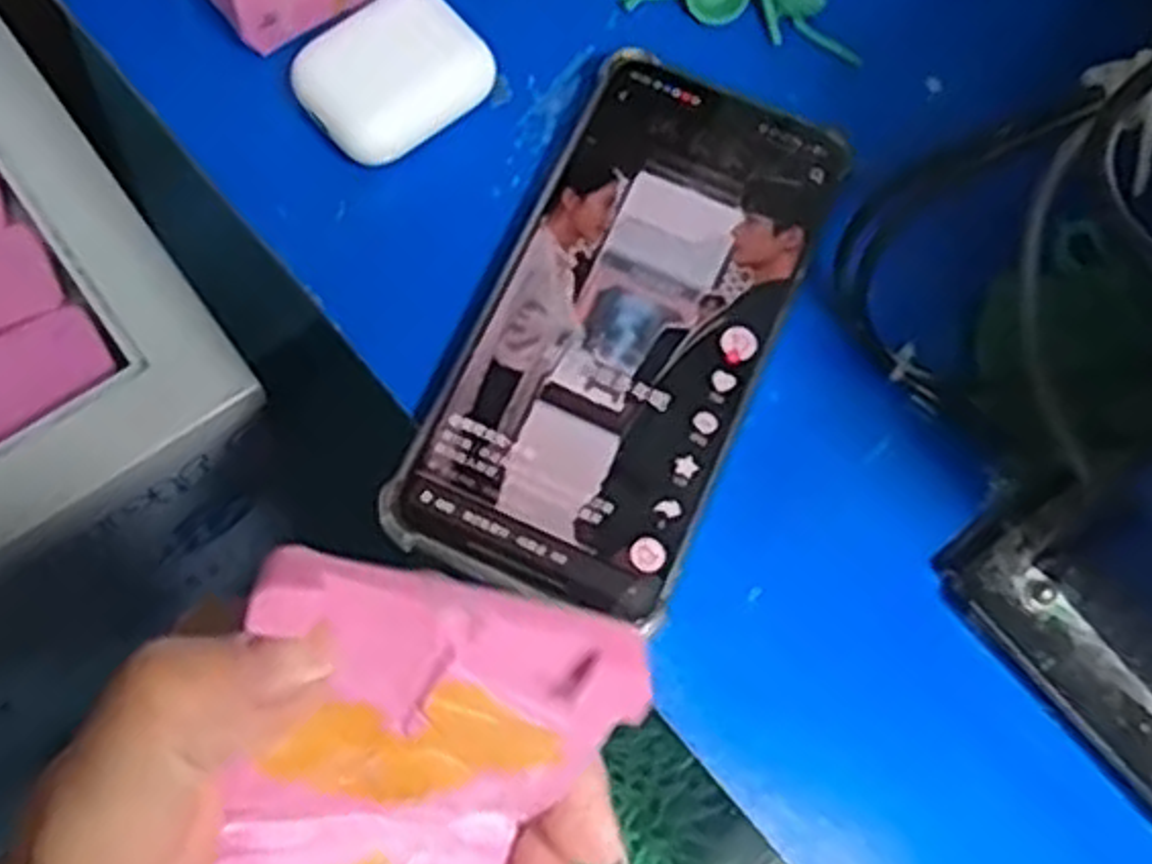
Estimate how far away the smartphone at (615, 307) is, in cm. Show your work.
Opposite edges: (712, 84), (500, 586)
Actual size parallel to the image plane ≈ 15.0 cm
Size in the image = √((712 − 500)² + (586 − 84)²) = 545 px
Focal length ≈ 1160 px
Depth = focal length × actual size / size in the image = 1160 × 15.0 / 545 = 31.9 cm
